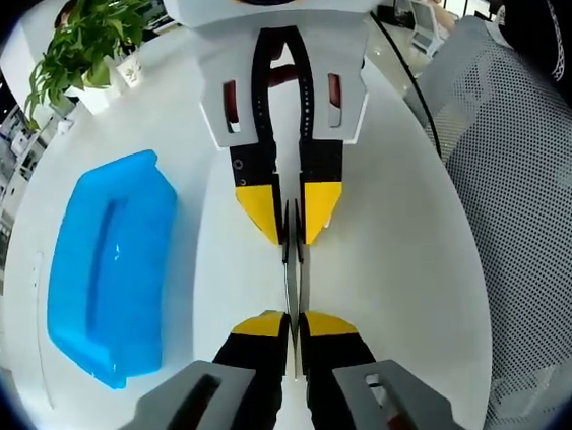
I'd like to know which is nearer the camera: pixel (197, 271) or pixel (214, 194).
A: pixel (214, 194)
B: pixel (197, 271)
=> B
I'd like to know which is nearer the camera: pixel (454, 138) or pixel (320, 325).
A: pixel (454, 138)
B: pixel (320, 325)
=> B
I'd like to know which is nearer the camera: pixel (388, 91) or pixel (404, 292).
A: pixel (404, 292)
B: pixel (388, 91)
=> A
